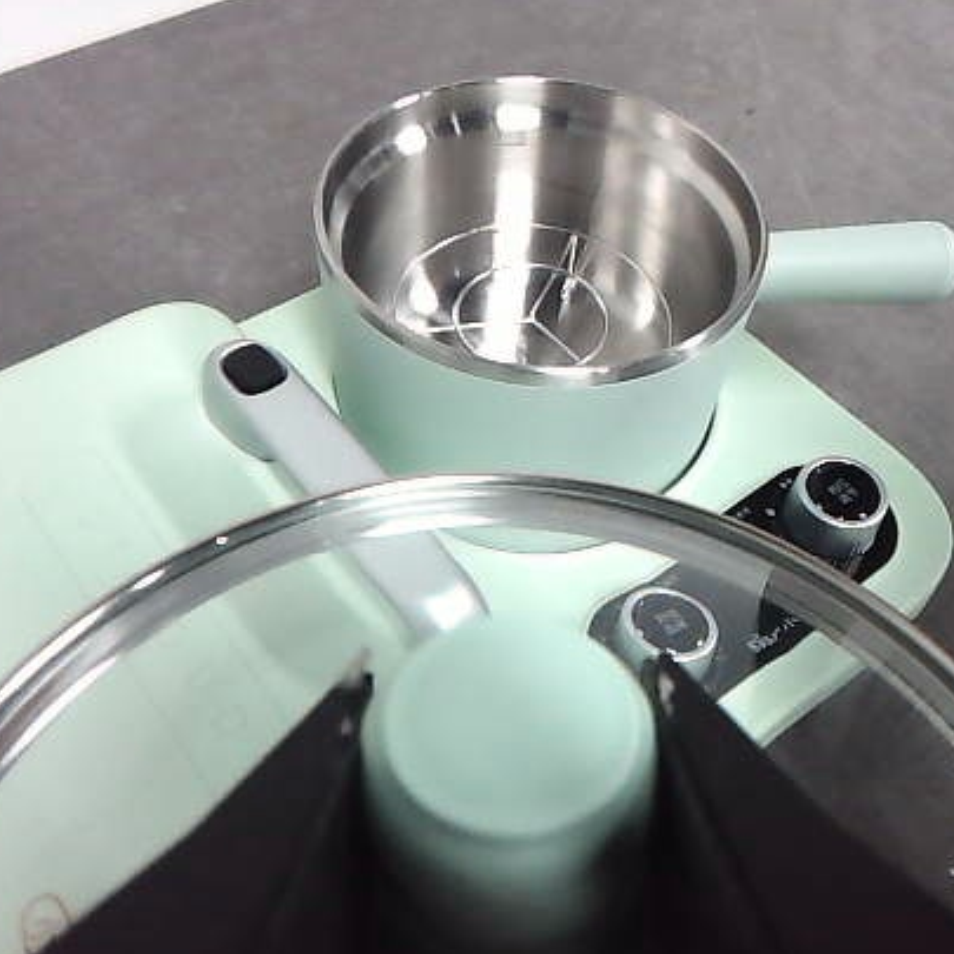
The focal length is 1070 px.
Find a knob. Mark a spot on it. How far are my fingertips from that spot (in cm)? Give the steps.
Where the fingertips would meet: at (519, 698), depth ≈ 12.3 cm
Knob: at (835, 505), depth ≈ 37.8 cm
Ahead = object depth − fingertip depth = 37.8 − 12.3 = 25.5 cm
Right of the fingertips ≈ 11.4 cm
Down from the fingertips ≈ -0.7 cm
Total distance = √(ahead² + right² + down²) = √(25.5² + 11.4² + (-0.7)²) = 27.9 cm
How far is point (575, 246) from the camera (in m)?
0.43
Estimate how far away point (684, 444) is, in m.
0.38
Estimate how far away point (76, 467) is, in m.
0.35
